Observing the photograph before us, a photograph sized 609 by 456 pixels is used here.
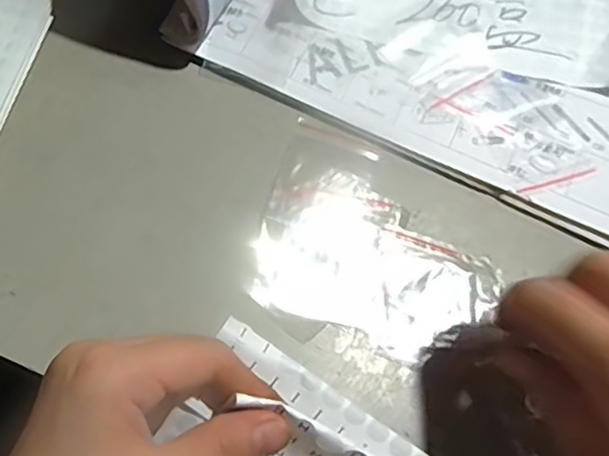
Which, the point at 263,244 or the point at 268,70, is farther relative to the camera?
the point at 268,70

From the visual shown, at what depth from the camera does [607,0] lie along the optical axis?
430mm

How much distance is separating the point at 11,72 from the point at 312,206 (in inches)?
7.27

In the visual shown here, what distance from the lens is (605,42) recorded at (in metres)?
0.414

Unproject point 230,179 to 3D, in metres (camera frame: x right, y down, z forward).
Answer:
(-0.042, -0.027, 0.337)

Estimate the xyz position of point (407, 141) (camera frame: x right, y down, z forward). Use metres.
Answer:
(0.054, -0.048, 0.370)

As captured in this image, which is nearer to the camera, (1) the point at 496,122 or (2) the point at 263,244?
(2) the point at 263,244

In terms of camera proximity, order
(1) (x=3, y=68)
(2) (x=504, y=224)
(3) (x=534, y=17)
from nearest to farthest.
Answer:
(1) (x=3, y=68), (2) (x=504, y=224), (3) (x=534, y=17)

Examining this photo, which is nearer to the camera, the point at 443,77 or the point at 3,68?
the point at 3,68

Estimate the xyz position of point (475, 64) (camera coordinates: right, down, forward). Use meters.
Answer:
(0.095, -0.095, 0.399)

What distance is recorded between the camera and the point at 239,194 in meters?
0.334

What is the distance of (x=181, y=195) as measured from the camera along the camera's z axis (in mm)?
327

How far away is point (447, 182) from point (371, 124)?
52mm

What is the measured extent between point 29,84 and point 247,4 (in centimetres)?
14.2

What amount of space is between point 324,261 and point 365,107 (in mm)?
98

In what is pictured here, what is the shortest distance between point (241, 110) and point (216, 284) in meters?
0.106

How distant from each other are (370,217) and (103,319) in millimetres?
152

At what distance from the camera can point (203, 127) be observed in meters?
0.348

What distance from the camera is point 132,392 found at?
0.223 metres

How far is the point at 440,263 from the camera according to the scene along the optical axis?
0.346 meters

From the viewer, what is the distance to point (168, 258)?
0.316 metres

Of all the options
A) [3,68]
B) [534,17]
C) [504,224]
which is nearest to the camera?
[3,68]

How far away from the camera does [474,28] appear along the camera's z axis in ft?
1.349
